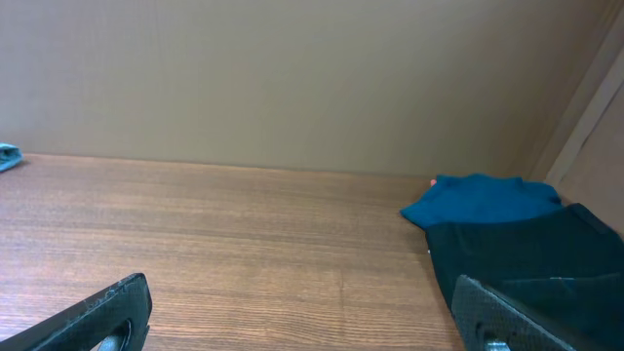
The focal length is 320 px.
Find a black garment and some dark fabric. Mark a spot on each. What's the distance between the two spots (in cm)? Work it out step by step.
Black garment: pixel (547, 257), depth ≈ 38.0 cm
Dark fabric: pixel (478, 198), depth ≈ 46.5 cm
Difference across the image ≈ 7.7 cm
Depth difference = 46.5 - 38.0 = 8.5 cm
Total distance = √(difference across the image² + depth difference²) = √(7.7² + 8.5²) = 11.5 cm
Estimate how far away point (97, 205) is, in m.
0.464
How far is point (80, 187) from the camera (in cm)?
50.6
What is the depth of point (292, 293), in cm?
34.0
